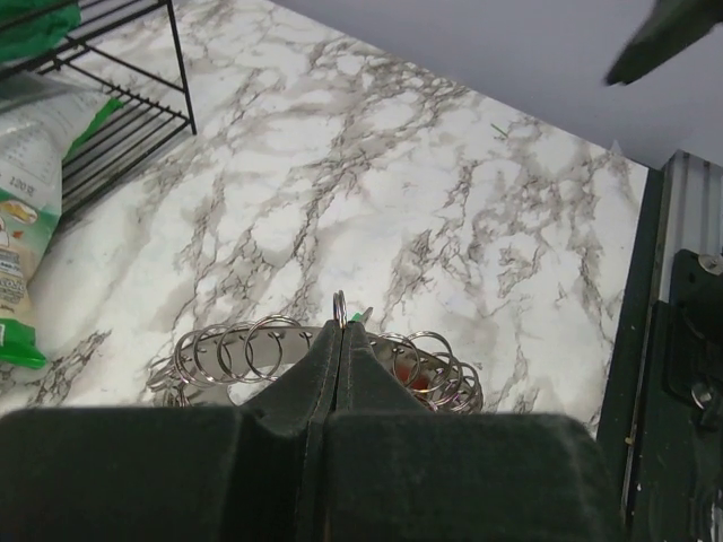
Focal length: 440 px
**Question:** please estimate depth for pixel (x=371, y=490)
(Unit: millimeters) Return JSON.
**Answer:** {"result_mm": 30}

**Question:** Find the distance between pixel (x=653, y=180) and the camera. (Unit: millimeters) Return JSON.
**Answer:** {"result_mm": 597}

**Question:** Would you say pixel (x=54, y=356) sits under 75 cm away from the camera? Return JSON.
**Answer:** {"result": true}

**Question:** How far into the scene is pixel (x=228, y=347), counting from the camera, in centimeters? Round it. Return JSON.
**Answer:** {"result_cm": 34}

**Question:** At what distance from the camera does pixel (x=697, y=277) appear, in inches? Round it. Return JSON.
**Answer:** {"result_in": 19}

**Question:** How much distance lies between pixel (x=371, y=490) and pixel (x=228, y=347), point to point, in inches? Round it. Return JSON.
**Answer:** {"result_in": 13}

